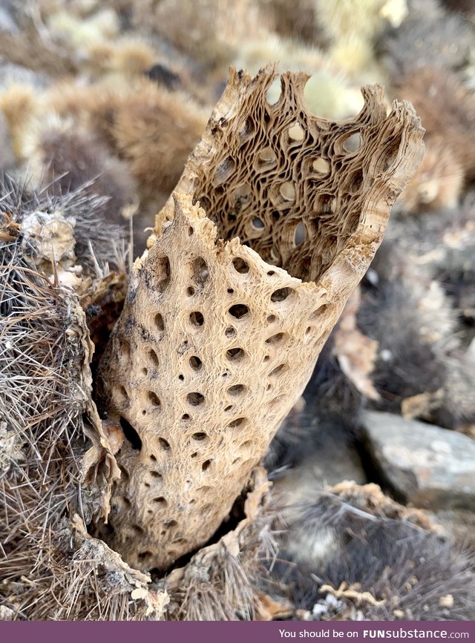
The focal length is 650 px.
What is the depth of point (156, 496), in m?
0.248
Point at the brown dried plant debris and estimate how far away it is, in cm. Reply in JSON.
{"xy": [242, 305], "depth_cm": 23.4}
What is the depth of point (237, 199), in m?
0.269
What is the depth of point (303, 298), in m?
0.206
